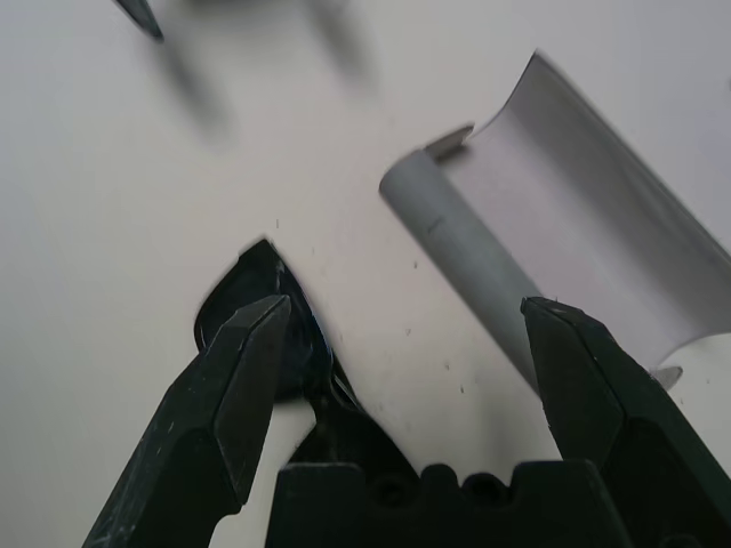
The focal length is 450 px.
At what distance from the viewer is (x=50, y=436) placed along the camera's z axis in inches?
6.94

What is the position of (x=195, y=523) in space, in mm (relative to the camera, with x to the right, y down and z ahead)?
(-27, 42, 75)

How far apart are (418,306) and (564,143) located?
0.111m

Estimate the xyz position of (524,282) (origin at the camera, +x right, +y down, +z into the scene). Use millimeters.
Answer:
(74, 5, 205)

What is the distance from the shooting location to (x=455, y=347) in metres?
0.216

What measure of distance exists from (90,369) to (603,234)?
0.256 metres

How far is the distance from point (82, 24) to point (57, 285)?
0.449ft

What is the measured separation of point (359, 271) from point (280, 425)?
0.256 ft

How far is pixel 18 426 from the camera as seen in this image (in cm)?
17.5

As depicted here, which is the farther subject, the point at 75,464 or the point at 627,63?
the point at 627,63

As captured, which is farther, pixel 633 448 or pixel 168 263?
pixel 168 263

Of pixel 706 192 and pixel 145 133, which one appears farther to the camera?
pixel 706 192

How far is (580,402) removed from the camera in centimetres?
9.3

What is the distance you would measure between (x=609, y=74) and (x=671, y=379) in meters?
0.185

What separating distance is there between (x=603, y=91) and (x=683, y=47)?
0.076 m

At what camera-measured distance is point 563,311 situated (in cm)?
10.9

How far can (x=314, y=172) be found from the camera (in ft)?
0.749

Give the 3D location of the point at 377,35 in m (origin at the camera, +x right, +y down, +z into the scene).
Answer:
(0.010, -0.135, 0.259)

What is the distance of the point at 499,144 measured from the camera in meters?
0.245

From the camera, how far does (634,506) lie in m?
0.076

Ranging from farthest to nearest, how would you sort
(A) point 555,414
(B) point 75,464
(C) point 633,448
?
(B) point 75,464, (A) point 555,414, (C) point 633,448

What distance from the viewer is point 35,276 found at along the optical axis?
19.1cm

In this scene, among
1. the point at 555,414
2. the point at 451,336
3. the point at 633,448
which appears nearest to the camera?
the point at 633,448
